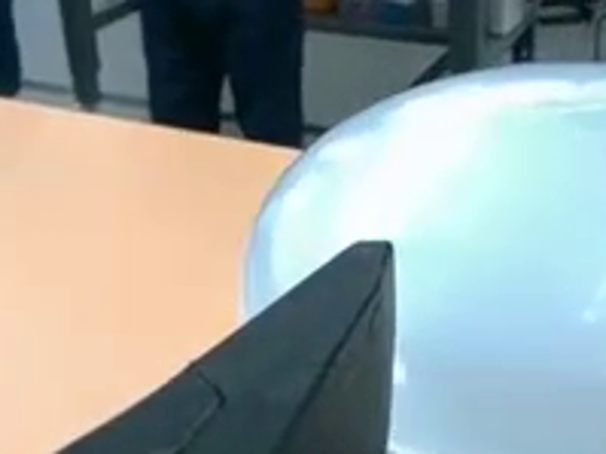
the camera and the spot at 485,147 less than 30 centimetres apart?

Yes.

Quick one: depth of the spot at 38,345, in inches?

32.1 inches.

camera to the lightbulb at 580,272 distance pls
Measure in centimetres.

13.1 centimetres.

